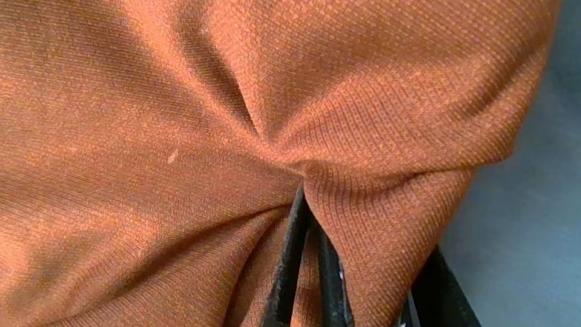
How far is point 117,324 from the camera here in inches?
6.01

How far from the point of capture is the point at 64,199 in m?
0.160

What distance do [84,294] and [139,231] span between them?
0.033 meters

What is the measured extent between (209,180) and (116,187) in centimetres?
3.3

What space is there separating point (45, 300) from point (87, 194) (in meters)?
0.044

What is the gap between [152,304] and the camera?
0.491 ft

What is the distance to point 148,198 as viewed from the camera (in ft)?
0.507

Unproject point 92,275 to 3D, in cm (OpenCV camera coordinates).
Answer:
(-6.8, 3.9, 16.3)

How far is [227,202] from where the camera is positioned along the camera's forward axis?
0.145 m

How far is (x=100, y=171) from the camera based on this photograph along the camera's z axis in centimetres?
15.7

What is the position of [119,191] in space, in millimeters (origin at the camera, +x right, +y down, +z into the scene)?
(-56, 9, 157)

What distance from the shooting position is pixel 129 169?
15.6 cm

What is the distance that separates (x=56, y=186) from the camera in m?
0.159

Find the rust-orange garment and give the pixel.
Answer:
[95,106]
